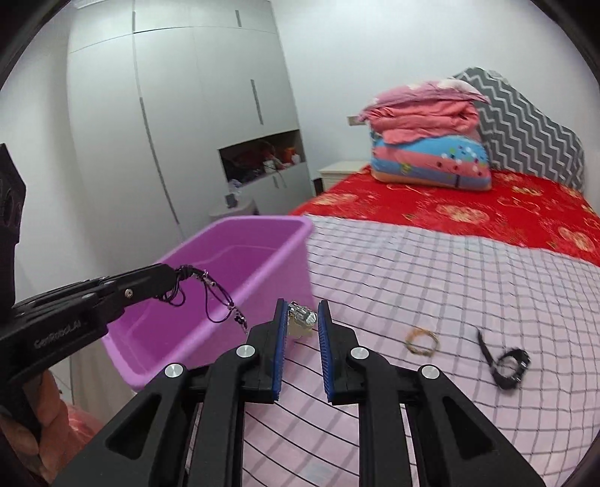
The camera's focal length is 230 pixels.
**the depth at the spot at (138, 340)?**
Around 327 millimeters.

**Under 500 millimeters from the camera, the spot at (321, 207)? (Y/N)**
N

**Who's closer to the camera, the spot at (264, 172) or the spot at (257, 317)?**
I'd say the spot at (257, 317).

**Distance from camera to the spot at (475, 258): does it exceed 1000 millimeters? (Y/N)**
N

